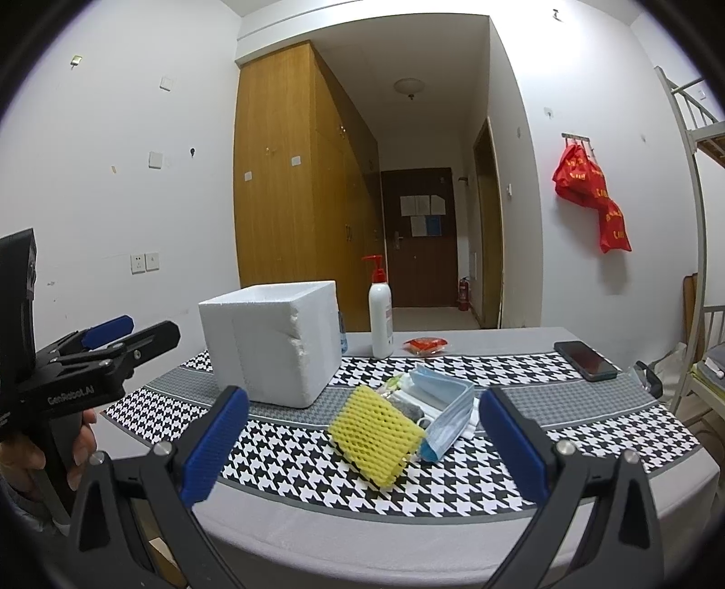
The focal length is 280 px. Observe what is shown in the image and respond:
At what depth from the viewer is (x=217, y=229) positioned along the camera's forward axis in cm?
149.8

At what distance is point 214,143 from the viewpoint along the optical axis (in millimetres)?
1348

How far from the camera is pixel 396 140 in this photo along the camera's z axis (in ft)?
11.626

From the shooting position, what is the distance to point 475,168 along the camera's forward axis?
2567 mm

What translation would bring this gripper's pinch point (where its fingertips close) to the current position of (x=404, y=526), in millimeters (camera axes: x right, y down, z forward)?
(34, 146, 49)

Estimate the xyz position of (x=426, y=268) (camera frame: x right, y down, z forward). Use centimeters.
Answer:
(91.2, -57.6, 389.4)

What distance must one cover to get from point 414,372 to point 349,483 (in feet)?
0.541

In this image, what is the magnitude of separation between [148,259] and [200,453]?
1.390m

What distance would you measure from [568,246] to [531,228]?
25.4cm

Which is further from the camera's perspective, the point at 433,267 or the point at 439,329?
the point at 433,267

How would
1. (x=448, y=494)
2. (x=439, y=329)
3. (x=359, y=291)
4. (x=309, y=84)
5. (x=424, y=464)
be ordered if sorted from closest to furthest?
(x=448, y=494), (x=424, y=464), (x=309, y=84), (x=359, y=291), (x=439, y=329)

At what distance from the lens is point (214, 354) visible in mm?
393

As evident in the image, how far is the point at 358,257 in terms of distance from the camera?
255.6 cm

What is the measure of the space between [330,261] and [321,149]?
76.6 cm

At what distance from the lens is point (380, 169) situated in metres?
3.709

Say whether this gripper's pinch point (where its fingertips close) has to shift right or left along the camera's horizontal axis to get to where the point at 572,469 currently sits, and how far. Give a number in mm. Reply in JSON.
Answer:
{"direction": "right", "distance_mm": 58}

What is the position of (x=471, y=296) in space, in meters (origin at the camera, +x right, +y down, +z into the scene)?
(1.446, -0.166, 3.496)

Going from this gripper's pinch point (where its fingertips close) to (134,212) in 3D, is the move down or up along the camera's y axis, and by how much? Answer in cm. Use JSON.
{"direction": "up", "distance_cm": 48.1}

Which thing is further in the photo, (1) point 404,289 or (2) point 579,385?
(1) point 404,289

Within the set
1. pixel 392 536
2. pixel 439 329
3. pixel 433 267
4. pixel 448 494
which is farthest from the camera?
pixel 433 267

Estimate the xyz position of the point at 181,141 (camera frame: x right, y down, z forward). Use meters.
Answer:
(-1.010, -0.932, 1.087)

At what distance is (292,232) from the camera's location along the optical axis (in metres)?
1.600

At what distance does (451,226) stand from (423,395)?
3752 millimetres

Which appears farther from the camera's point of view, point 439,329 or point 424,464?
point 439,329

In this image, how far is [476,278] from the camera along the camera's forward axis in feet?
10.319

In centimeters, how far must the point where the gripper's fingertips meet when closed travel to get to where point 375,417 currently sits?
15.4

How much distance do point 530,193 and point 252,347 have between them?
1576 millimetres
